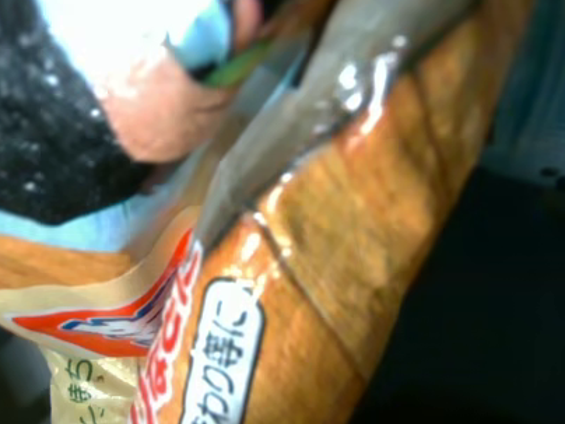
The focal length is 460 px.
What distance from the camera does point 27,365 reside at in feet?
0.492

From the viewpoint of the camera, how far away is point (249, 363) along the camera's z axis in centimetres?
5.6

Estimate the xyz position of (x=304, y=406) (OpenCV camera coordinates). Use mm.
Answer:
(3, 25, 58)

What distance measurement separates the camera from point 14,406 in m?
0.147

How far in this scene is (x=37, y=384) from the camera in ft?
0.504

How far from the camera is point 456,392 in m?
0.107

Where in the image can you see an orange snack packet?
(360, 239)

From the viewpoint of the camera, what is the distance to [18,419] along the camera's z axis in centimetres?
14.9

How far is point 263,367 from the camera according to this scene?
2.20 inches

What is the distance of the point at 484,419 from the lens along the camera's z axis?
0.106 m
